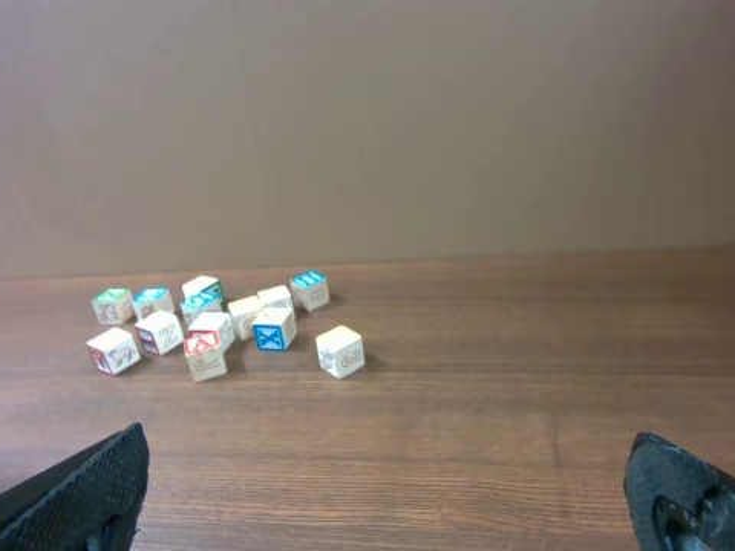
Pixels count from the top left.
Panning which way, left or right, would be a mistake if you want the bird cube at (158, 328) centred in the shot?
right
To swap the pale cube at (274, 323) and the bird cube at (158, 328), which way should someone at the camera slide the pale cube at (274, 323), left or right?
left
